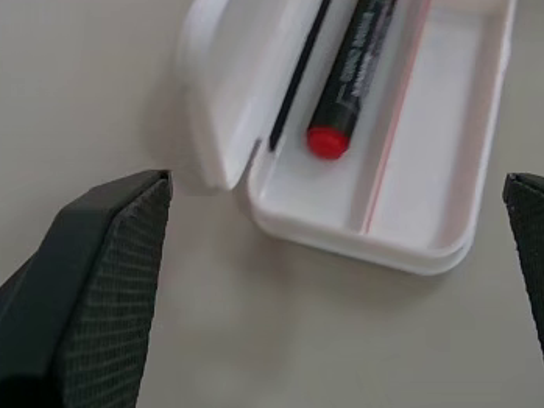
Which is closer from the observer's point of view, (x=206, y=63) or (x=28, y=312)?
(x=28, y=312)

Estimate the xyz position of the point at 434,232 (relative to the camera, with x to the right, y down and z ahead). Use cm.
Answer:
(5.9, 1.0, 22.4)

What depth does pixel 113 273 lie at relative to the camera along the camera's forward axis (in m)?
0.07

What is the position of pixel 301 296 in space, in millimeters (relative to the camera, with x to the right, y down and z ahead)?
(11, 33, 223)

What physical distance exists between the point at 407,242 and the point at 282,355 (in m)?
0.06

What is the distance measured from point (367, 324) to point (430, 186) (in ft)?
0.19

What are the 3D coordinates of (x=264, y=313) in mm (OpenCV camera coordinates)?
(-3, 38, 222)

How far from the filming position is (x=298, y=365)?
0.21 meters

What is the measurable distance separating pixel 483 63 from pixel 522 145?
0.04 m

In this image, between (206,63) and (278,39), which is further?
(278,39)

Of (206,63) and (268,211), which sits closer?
(206,63)

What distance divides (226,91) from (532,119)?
0.13 metres

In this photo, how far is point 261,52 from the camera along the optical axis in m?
0.23

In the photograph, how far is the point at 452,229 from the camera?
223mm

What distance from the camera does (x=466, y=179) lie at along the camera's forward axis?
23.2 centimetres

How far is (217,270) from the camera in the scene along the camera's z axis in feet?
0.76

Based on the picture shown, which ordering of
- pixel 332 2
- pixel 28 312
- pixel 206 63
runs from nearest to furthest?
pixel 28 312
pixel 206 63
pixel 332 2

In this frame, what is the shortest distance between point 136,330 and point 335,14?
0.737ft

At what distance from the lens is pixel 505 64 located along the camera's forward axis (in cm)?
25.5

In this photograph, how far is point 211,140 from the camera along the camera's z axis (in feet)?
0.63

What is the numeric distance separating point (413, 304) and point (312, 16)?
13.6cm

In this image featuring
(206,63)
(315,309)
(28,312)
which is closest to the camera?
(28,312)

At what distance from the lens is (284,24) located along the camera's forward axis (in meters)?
0.25
